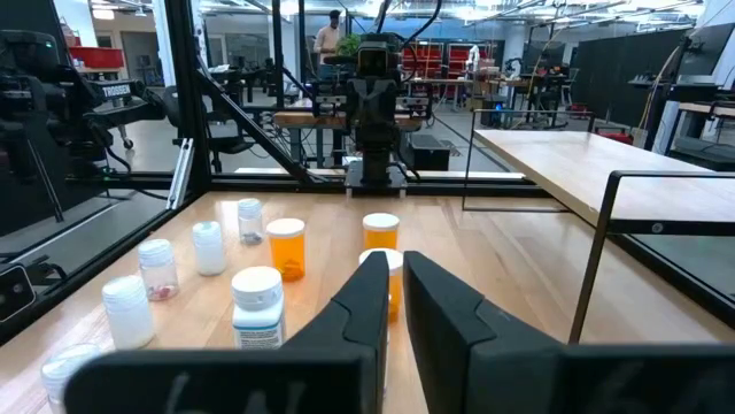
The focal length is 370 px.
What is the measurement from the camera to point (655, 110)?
2988mm

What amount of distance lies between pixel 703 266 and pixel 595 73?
157.47 inches

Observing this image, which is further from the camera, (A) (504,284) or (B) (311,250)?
(B) (311,250)

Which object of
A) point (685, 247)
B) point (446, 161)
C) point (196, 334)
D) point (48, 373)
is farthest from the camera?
point (446, 161)

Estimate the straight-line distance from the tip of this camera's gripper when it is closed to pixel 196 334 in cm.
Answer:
32.1

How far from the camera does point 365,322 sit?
66 millimetres

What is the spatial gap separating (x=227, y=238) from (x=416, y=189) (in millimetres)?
380

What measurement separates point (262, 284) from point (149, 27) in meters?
4.315

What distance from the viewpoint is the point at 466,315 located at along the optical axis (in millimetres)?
70

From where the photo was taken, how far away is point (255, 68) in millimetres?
2439

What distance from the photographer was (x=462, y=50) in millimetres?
4113

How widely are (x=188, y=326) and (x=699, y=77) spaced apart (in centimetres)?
393.5

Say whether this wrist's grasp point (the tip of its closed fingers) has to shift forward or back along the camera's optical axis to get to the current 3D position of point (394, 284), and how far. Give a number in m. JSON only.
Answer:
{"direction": "forward", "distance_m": 0.254}

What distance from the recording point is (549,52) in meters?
4.000

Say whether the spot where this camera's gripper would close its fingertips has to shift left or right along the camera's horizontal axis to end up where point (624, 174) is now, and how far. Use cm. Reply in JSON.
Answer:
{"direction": "right", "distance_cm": 16.5}

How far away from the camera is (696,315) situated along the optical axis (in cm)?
40.2

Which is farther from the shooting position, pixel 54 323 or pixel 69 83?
pixel 69 83

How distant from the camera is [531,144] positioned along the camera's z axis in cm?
52.1

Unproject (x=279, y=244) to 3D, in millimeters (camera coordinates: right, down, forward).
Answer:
(-101, 43, 431)

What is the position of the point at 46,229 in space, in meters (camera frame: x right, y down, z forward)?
(-2.168, 0.149, 2.497)

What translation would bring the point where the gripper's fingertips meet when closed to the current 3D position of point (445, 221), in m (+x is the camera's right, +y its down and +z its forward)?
(0.124, 0.005, 0.535)

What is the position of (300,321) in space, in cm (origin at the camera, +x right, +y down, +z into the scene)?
(-6.8, 11.6, 38.1)

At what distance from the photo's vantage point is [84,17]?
3.363 m

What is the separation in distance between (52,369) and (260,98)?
2454 millimetres

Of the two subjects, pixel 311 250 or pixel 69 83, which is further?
pixel 69 83

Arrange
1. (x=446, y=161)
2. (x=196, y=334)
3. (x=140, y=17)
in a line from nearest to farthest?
(x=196, y=334) → (x=446, y=161) → (x=140, y=17)

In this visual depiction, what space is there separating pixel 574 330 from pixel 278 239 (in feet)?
1.003
